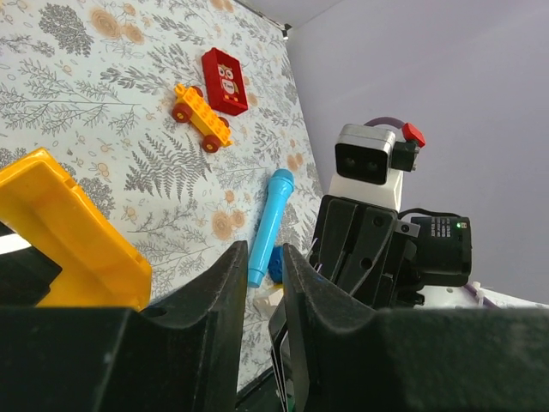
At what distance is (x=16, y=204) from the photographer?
0.31m

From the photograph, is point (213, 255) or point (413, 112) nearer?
point (213, 255)

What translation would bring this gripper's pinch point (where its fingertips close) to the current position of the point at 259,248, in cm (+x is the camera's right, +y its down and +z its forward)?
(-1.2, 4.6, 40.0)

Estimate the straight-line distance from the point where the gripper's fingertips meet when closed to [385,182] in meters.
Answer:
0.15

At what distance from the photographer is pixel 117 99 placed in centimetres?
42.3

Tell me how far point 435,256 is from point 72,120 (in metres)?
0.40

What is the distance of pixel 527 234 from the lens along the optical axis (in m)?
0.64

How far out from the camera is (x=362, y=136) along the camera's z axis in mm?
255

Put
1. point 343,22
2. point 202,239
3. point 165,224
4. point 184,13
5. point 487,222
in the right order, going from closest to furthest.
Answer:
point 165,224 → point 202,239 → point 184,13 → point 487,222 → point 343,22

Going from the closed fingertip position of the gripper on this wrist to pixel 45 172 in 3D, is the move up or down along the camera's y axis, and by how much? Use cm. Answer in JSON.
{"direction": "up", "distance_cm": 4.7}

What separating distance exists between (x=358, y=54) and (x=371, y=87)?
92 millimetres

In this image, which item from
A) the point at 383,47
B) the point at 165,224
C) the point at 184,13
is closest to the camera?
the point at 165,224

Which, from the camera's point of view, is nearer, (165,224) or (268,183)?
(165,224)

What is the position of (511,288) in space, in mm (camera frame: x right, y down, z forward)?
(487, 160, 663)

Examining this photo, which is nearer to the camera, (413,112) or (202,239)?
(202,239)

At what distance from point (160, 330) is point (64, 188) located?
0.29m

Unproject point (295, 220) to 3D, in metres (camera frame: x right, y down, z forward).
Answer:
(0.057, 0.024, 0.698)

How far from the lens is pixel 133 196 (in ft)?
1.35

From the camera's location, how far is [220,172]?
549 mm

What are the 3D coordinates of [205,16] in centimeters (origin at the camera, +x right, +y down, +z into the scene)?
(-11.6, -35.3, 61.3)

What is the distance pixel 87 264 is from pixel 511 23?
0.83 meters

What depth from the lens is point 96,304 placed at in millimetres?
344

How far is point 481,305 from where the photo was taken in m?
0.36

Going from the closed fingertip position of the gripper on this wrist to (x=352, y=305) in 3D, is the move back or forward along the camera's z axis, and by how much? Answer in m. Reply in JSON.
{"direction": "back", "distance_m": 0.071}

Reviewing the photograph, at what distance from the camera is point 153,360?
3.2cm

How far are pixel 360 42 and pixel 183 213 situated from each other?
0.64m

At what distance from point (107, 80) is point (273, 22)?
21.81 inches
